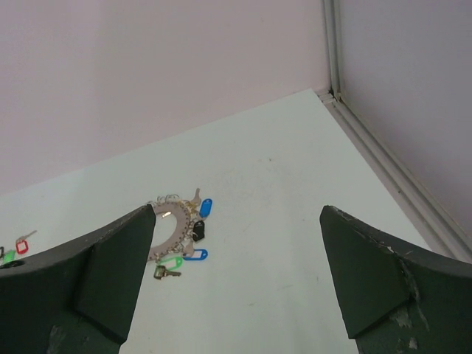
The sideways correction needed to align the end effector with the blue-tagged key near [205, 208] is 6.7 centimeters to the left.
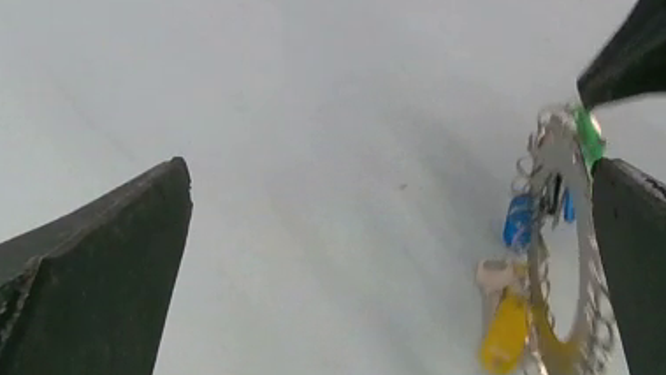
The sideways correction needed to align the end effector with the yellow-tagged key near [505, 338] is 6.7 centimeters to the right.
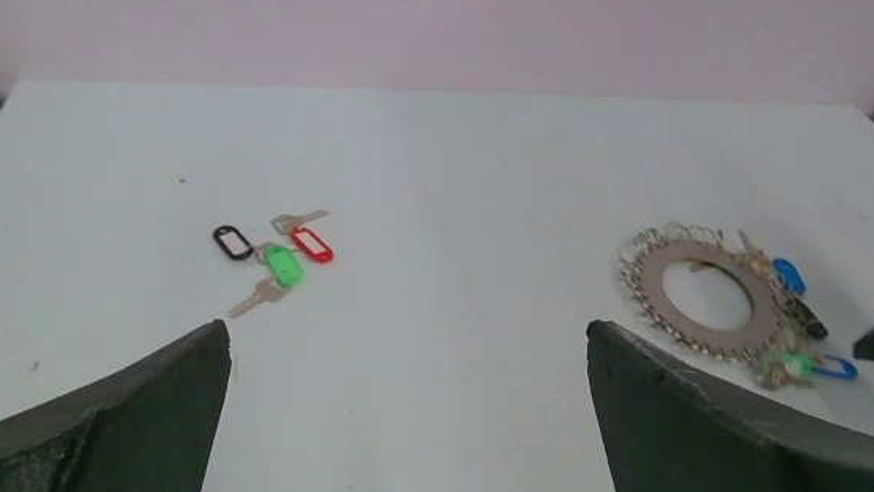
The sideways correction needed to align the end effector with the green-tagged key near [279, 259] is 11.2 centimeters to the left.
